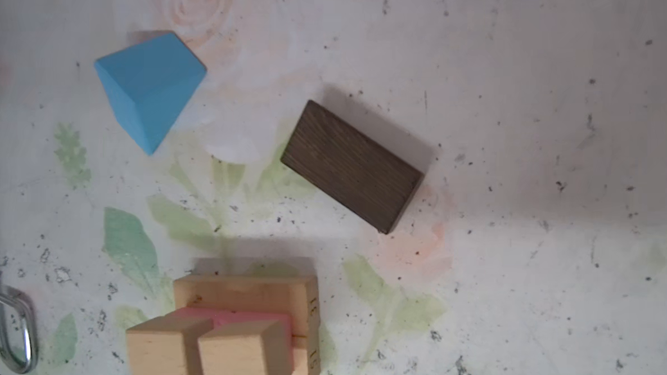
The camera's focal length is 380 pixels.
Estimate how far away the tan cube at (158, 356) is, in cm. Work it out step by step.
Actual span ≈ 3.3 cm
Edges: (127, 354), (199, 359)
Apparent span = sqrt((199 - 127)^2 + (359 - 354)^2) = 72 px
Distance from the camera = focal length * actual span / apparent span = 380 * 3.3 / 72 = 17.4 cm
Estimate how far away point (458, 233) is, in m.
0.174
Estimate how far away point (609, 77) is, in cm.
15.2
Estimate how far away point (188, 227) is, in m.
0.207
